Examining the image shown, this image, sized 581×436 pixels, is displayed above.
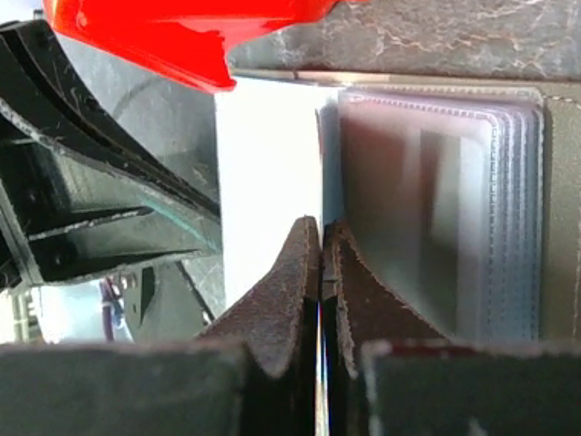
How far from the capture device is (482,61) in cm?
12.5

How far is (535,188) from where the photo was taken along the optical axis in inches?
4.43

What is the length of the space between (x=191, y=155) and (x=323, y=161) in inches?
5.44

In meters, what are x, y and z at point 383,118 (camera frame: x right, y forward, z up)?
(0.023, 0.147, 0.025)

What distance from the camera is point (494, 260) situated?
118mm

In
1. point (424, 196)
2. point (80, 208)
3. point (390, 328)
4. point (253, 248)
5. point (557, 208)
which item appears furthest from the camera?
point (80, 208)

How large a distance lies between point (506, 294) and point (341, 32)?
88mm

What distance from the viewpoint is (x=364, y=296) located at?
98 mm

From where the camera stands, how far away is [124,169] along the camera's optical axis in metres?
0.236

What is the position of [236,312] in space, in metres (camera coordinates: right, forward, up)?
(-0.008, 0.092, -0.014)

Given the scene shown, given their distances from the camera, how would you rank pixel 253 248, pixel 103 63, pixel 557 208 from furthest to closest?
pixel 103 63 → pixel 253 248 → pixel 557 208

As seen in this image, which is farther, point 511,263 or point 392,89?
point 392,89

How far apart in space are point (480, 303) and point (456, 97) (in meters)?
0.045

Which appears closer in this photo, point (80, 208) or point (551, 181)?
point (551, 181)

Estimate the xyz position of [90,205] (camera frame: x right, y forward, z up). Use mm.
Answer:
(-80, 246, 5)

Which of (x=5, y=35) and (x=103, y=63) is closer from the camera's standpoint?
(x=5, y=35)

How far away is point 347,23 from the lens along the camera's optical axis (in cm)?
16.4

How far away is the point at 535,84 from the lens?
0.112 m

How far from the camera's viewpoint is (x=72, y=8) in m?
0.115

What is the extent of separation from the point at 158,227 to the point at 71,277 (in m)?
0.042

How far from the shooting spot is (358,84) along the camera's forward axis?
161 millimetres

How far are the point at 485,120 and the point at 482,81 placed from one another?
0.61 inches

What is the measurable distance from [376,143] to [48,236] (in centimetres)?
15.2
